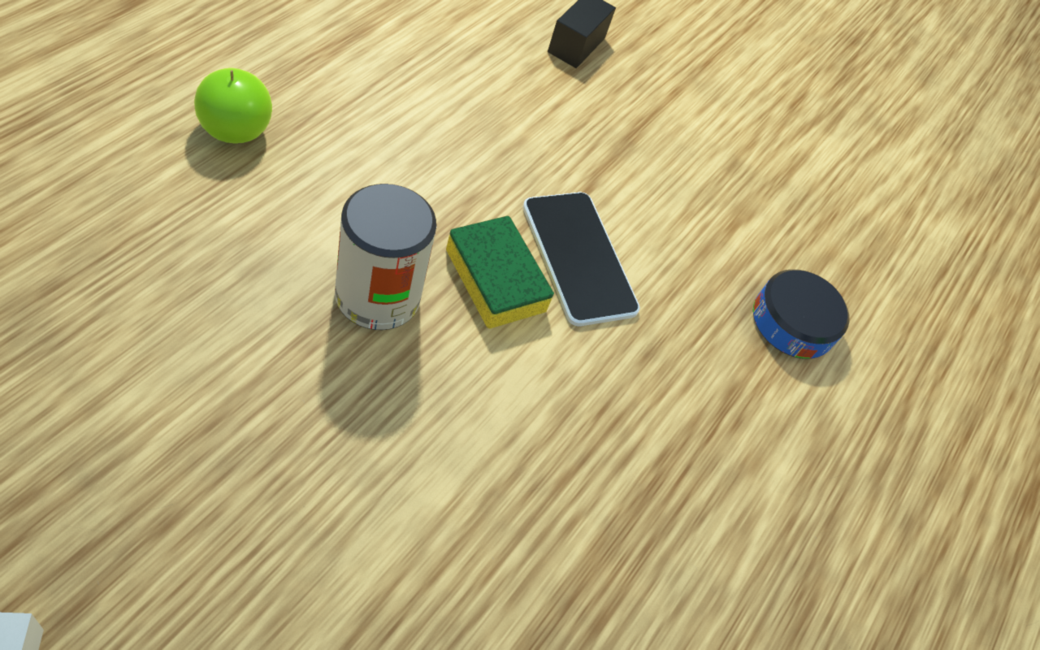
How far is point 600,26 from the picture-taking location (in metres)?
1.02

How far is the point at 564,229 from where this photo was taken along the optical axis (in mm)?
880

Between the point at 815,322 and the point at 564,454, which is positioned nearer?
the point at 564,454

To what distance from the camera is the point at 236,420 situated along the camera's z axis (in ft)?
2.33

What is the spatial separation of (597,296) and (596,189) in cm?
14.2

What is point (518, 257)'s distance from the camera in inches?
32.33

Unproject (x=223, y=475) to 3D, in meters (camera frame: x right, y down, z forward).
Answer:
(-0.221, 0.112, 0.683)

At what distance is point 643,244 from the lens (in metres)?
0.90

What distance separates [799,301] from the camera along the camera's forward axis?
85.8 centimetres

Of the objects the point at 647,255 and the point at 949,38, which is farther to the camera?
the point at 949,38

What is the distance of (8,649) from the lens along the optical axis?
55.7 cm

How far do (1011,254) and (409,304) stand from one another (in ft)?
2.25

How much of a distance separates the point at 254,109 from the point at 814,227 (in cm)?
57.6

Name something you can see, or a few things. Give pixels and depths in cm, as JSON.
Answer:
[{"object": "can", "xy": [383, 255], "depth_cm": 69.4}, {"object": "phone", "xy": [580, 259], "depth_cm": 86.3}]

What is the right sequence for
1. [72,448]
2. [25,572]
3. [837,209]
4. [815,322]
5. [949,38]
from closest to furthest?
[25,572]
[72,448]
[815,322]
[837,209]
[949,38]

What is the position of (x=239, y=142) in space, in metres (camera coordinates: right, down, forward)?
(-0.259, -0.168, 0.845)

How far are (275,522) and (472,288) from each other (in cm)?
26.4

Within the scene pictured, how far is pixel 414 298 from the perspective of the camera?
76.5 cm
